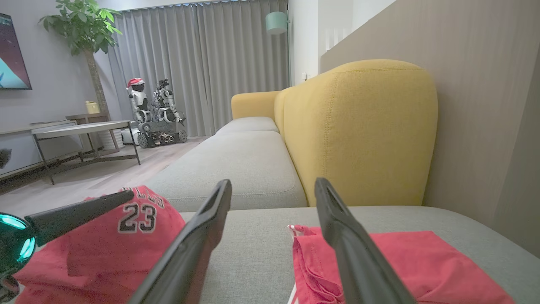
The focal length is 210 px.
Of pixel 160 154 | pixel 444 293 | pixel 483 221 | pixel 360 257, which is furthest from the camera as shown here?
pixel 160 154

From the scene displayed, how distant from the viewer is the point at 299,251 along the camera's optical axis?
0.264 meters

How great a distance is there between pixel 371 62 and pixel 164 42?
3850 millimetres

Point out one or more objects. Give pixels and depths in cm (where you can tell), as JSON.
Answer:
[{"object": "yellow backrest", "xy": [363, 131], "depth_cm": 49.5}, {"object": "low table", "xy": [80, 126]}, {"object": "potted plant", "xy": [85, 25], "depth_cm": 247.9}]

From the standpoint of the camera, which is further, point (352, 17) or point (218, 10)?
point (218, 10)

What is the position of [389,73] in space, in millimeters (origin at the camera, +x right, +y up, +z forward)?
(276, 221, 476)

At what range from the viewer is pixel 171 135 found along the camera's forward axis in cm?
319.5

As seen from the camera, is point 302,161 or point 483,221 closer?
point 483,221

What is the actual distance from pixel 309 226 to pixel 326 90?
342 mm

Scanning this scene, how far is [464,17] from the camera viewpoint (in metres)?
0.432

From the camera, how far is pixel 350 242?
2.81 inches

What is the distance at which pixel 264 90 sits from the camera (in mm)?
3564

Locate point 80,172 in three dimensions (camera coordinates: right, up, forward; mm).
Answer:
(-1918, -40, 2038)

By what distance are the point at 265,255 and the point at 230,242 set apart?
65 millimetres

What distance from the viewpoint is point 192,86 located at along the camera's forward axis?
3.510 m

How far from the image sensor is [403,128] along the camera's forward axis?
49.3 centimetres

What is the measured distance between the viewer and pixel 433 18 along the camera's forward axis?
522mm

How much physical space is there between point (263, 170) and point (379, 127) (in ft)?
1.239
